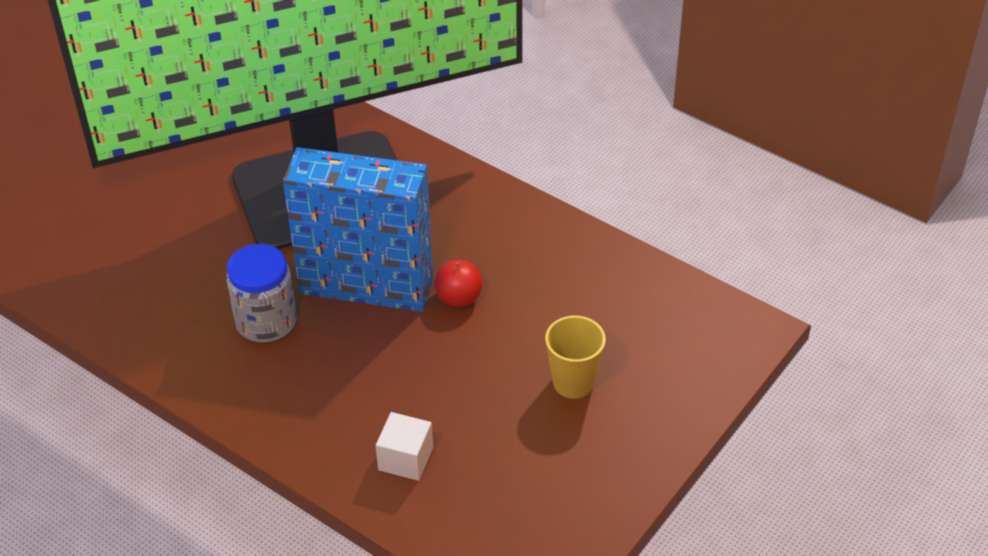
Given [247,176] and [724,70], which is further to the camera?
[724,70]

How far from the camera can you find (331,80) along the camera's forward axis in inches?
80.15

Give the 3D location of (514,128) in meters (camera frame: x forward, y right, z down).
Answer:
(3.296, 0.043, -0.307)

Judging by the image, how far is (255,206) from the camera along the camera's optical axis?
214.1cm

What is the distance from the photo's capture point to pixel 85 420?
2801mm

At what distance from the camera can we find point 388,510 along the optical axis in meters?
1.825

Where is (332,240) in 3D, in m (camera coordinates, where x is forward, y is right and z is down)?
(1.960, -0.197, -0.046)

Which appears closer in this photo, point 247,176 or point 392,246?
point 392,246

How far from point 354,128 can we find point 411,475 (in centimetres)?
60.7

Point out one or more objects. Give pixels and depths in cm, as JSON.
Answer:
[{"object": "cube", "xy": [404, 446], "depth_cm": 182.4}, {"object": "jar", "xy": [261, 293], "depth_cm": 192.8}]

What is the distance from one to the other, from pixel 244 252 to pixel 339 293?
0.143 m

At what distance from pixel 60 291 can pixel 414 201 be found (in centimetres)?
50.4

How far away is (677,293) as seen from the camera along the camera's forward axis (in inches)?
80.38

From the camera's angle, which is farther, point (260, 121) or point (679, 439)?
point (260, 121)

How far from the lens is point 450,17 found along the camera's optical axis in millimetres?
2032

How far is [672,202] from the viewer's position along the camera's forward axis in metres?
3.146

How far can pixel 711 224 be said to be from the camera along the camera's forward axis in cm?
310.5

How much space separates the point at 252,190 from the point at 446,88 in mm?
1270
